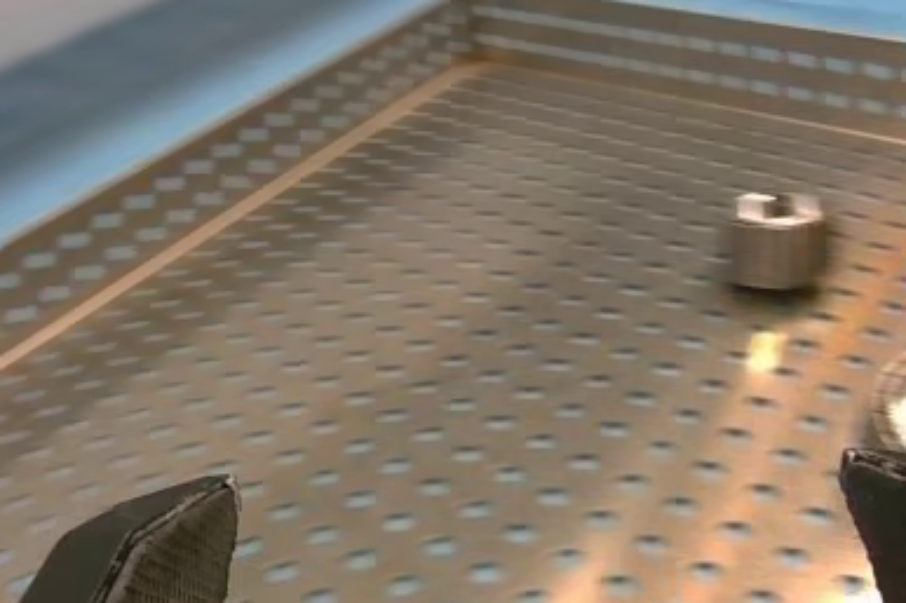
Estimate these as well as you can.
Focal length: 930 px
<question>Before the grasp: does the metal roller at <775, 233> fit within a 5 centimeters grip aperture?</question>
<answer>Yep.</answer>
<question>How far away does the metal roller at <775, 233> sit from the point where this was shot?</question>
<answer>30.5 centimeters.</answer>
